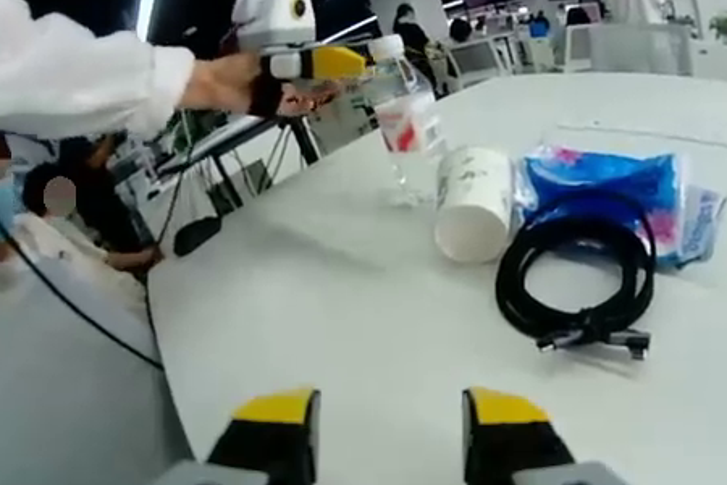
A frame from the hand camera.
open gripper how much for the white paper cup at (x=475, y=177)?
Best guess: 5.2 cm.

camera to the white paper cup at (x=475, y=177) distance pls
Its depth is about 23.9 cm.

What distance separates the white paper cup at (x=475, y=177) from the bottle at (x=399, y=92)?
That's roughly 11.8 cm.

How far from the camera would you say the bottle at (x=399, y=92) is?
Somewhere near 29.2 cm.

